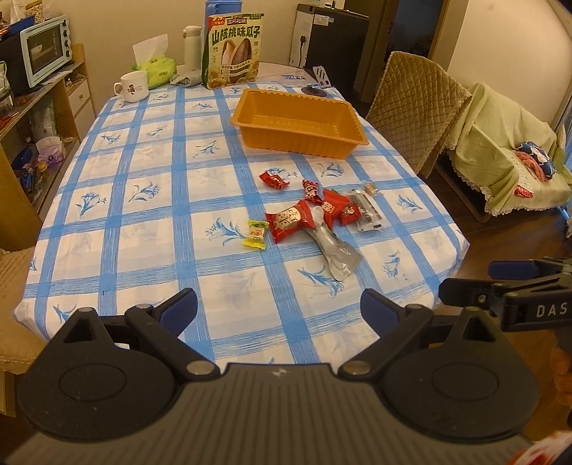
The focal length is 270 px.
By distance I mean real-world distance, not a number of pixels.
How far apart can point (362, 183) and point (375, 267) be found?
19.5 centimetres

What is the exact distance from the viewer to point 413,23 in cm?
287.6

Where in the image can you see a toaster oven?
(44,49)

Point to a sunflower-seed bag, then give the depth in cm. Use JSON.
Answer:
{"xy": [233, 51], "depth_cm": 68.7}

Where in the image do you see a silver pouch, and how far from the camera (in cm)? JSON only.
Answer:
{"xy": [334, 252], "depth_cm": 36.7}

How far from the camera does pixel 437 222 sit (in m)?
0.466

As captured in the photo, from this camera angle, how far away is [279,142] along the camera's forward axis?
520 millimetres

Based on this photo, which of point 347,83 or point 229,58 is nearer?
point 229,58

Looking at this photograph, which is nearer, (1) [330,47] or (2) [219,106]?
(2) [219,106]

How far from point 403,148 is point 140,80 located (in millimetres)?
1038

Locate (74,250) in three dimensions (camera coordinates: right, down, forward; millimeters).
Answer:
(-321, 37, 328)

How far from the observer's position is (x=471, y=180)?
5.466 ft

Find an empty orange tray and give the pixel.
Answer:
(250, 123)

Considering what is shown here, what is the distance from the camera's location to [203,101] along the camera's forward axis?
26.73 inches

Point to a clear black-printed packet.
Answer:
(366,212)

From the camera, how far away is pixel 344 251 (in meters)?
0.362

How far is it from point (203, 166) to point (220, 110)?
9.78 inches

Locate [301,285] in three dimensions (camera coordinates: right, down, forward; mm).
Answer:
(30, 78, 347)

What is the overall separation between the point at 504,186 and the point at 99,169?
7.176 ft

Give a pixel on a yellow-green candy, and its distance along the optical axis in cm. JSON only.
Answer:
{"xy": [256, 233], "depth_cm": 38.1}

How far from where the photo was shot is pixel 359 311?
33.0cm

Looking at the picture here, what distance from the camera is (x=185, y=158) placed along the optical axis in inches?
19.49
